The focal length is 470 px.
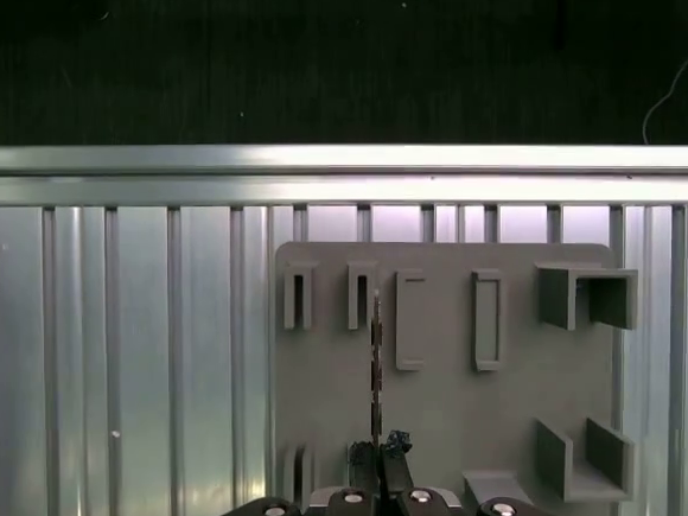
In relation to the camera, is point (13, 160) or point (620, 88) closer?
point (13, 160)

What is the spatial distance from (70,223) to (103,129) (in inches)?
37.09

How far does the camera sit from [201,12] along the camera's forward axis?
109.6cm

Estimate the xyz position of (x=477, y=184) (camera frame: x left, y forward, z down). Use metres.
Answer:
(-0.083, 0.293, -0.046)

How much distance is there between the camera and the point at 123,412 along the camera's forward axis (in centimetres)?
29.4

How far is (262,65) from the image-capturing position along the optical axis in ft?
3.608

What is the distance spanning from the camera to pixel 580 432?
28.7cm

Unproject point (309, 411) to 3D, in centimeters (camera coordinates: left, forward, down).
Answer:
(2.1, 28.8, 9.4)

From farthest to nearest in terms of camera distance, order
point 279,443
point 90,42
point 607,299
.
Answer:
point 90,42 > point 279,443 > point 607,299

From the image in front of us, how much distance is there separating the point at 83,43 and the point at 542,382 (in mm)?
1233

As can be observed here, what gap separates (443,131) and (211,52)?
0.571 metres

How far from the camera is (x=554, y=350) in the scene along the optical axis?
28.7cm

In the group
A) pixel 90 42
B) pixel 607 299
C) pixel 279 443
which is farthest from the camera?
pixel 90 42

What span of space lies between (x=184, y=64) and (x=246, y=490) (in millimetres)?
1048

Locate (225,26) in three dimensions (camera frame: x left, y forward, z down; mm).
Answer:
(275, 1097, -539)

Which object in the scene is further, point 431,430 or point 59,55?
point 59,55

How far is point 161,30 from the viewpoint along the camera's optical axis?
3.597 feet

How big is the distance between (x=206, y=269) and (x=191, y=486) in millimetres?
139

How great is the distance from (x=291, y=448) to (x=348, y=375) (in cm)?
5.5

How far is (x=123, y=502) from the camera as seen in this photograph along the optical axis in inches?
11.65

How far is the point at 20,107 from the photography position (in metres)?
1.100

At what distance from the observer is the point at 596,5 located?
112.3cm

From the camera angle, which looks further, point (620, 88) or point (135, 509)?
point (620, 88)
